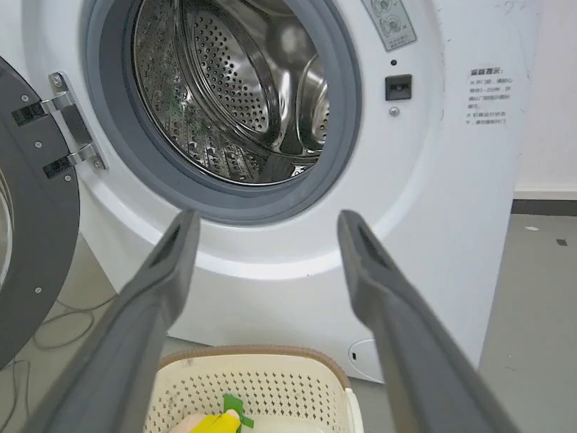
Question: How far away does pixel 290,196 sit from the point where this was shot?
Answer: 16.4 inches

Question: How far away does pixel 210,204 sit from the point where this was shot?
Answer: 18.8 inches

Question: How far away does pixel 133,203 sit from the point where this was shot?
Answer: 20.3 inches

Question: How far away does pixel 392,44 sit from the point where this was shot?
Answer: 11.6 inches

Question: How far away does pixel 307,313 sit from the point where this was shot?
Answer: 20.0 inches

